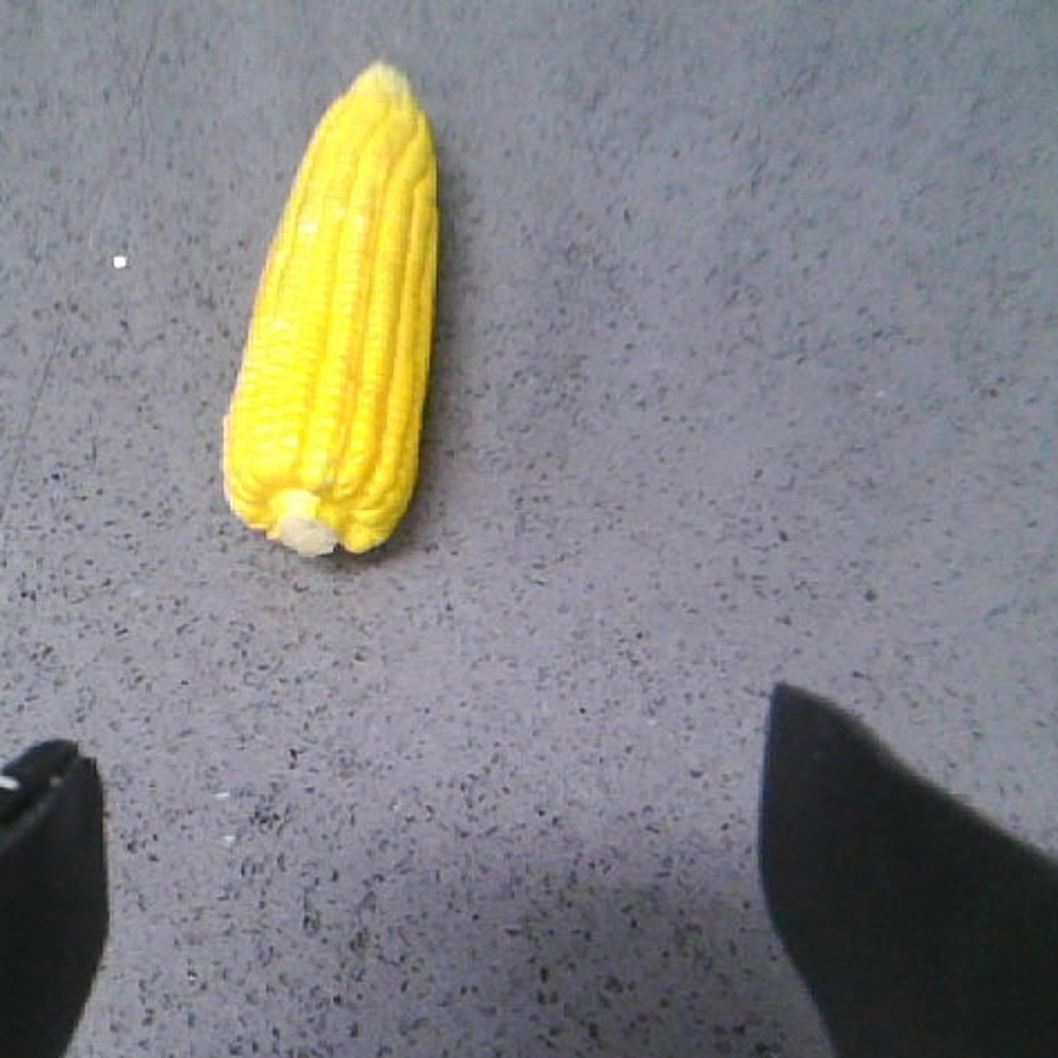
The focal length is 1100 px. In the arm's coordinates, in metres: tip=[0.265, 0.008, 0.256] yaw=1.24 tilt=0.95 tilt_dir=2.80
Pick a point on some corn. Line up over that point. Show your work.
Corn: at (336, 320)
Going straight down, the gripper lands at: (444, 1039)
Gap right in the picture ~ -0.024 m
Gap up in the picture ~ 0.161 m
Picture right, in the arm's axes = (cos(yaw), sin(yaw)) = (cos(1.24), sin(1.24)) = (0.325, 0.946)
Picture up, in the arm's axes = (-sin(yaw), cos(yaw)) = (-0.946, 0.325)
Move = gap right * picture right + gap up * picture up = -0.024 * (0.325, 0.946) + 0.161 * (-0.946, 0.325) = (-0.160, 0.030) m
New position = tip + move = (0.265, 0.008) + (-0.160, 0.030) = (0.105, 0.038) m
Distance to move = sqrt((-0.160)**2 + 0.030**2) = 0.163 m
Lined up before moving (within 0.02 m)? 0.163 >= 0.02, so no
